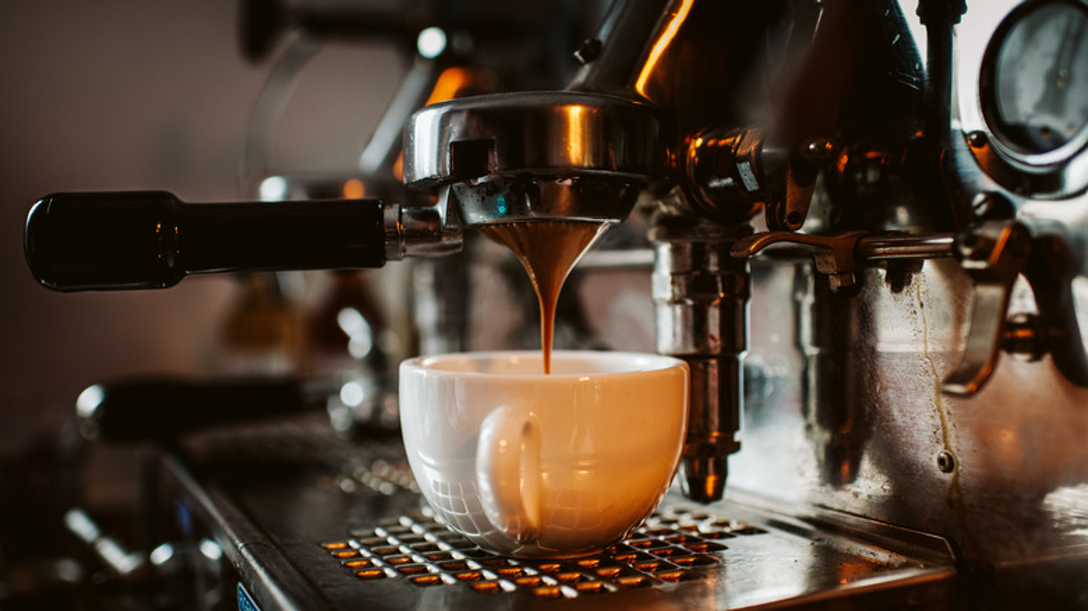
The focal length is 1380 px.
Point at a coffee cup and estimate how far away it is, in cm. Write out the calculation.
Position in the image: (543, 445)
Edge pixels: (406, 445), (682, 445)
Apparent span = 682 - 406 = 276 px
Actual span ≈ 8.2 cm
Depth = focal length · actual span / apparent span = 1380 · 8.2 / 276 = 41.0 cm
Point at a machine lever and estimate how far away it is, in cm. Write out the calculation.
Position in the image: (991, 297)
Edge pixels: (968, 395), (1003, 222)
Apparent span = √((1003 - 968)² + (395 - 222)²) = 177 px
Actual span ≈ 5.1 cm
Depth = focal length · actual span / apparent span = 1380 · 5.1 / 177 = 39.8 cm
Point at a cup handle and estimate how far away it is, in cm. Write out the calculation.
Position in the image: (509, 473)
Edge pixels: (504, 408), (518, 541)
Apparent span = √((518 - 504)² + (541 - 408)²) = 134 px
Actual span ≈ 3.9 cm
Depth = focal length · actual span / apparent span = 1380 · 3.9 / 134 = 40.2 cm
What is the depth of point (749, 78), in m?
0.47
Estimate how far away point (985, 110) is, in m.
0.43
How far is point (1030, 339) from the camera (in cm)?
41.4
